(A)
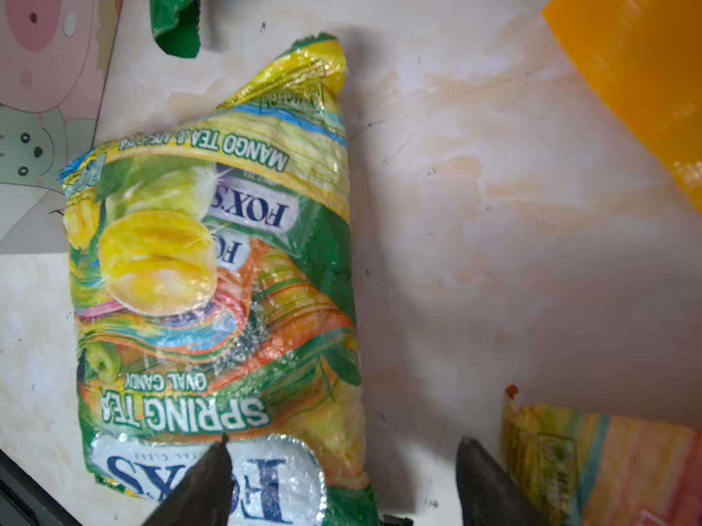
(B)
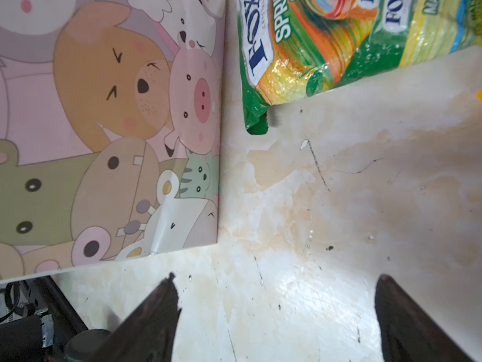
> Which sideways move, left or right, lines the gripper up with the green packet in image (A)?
left
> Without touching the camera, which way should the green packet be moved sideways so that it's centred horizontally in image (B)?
left
